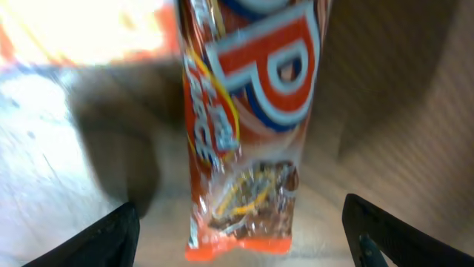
- If the gripper slid straight sideways into the wrapper seen at [60, 33], which side of the wrapper seen at [60, 33], as the camera sees it, would not take the hit, right or left?
- Left.
- If the wrapper seen at [60, 33] were turned to face toward the snack packet seen at [252, 38], which way would it face in the image, left or right?
- Right.
